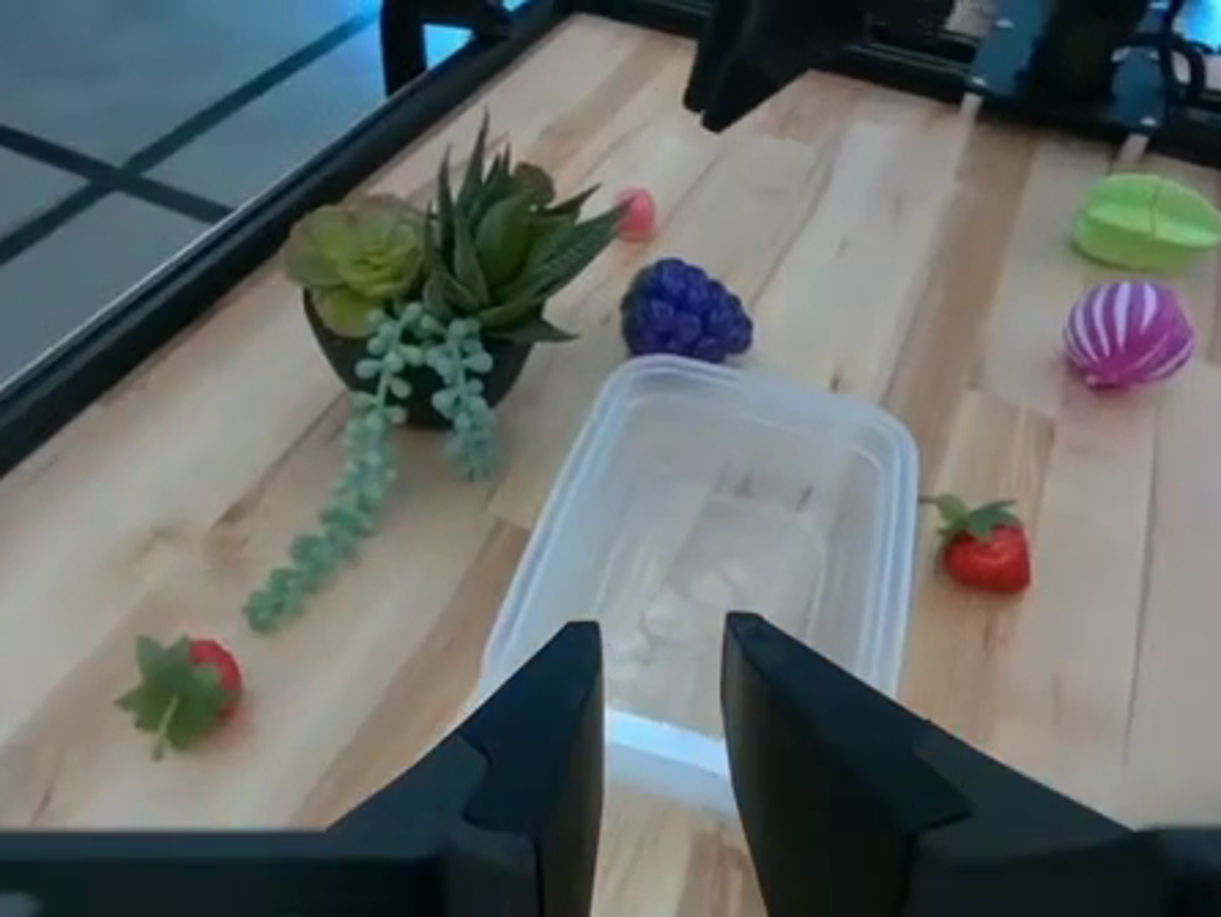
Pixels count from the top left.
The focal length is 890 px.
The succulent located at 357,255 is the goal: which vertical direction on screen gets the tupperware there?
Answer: Up.
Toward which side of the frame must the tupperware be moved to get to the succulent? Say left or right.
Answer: Left.
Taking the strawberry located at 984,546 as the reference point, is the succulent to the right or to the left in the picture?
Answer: Left.
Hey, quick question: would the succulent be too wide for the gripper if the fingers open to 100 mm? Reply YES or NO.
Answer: NO.
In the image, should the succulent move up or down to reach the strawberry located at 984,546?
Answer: Down.
